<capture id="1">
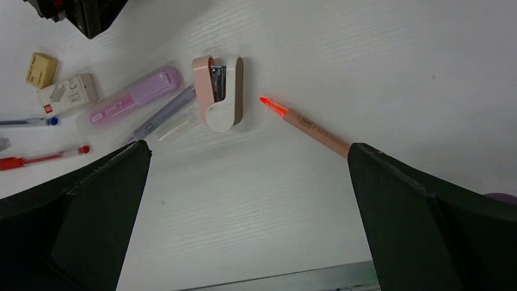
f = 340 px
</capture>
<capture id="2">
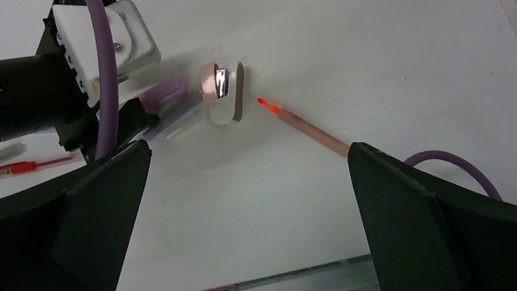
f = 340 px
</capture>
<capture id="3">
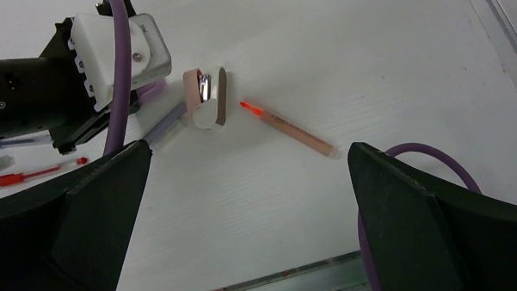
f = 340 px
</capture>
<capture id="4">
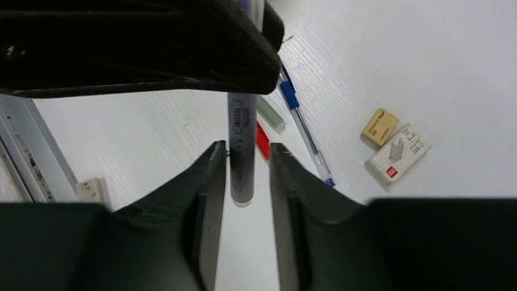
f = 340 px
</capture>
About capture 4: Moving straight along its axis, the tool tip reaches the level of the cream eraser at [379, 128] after 11.2 centimeters.
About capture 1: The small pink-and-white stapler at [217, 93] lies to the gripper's left.
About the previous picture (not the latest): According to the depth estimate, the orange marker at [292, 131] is 32.5 centimeters from the camera.
